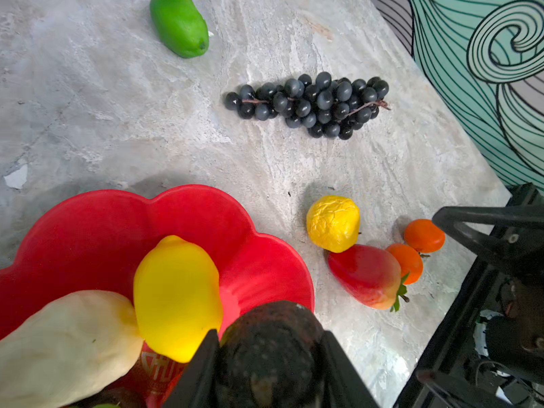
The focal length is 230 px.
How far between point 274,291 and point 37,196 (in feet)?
0.725

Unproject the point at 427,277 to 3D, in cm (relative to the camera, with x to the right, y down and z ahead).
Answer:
(20.6, 9.1, 30.8)

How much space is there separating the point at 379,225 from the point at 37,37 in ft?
1.378

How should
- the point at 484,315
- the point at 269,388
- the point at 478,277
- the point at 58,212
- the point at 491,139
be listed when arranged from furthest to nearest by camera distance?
the point at 491,139
the point at 478,277
the point at 484,315
the point at 58,212
the point at 269,388

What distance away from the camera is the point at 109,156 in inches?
8.58

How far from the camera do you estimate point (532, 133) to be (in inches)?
16.32

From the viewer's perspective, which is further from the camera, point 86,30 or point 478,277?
point 478,277

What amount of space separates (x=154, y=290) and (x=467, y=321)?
0.389 m

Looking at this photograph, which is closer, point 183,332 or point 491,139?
point 183,332

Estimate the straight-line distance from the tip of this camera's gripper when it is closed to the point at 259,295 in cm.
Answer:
12.8

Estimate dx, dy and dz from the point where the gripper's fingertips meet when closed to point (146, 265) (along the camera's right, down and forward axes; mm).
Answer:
(-84, -14, 62)

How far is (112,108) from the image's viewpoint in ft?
0.753

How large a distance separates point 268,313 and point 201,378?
31 mm

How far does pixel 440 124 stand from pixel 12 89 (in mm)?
555

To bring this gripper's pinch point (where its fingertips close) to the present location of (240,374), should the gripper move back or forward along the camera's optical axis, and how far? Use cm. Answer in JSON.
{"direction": "back", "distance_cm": 2.2}

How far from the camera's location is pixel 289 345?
3.06 inches

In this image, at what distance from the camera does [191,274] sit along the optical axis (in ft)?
0.539

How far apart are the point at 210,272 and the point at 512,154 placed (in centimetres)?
58.4

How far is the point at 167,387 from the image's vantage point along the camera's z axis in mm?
186

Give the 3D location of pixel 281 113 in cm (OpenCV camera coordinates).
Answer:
(1.0, -10.0, 27.3)

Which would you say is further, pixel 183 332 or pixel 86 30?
pixel 86 30

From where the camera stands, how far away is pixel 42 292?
5.98 inches

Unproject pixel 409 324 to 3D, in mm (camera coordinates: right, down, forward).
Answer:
(168, 138, 282)

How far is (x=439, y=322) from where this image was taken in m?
0.297

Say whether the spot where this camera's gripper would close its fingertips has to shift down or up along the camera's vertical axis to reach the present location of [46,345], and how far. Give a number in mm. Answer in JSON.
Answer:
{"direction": "down", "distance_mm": 19}

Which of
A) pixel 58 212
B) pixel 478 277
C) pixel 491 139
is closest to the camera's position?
pixel 58 212

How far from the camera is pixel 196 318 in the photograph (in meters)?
0.161
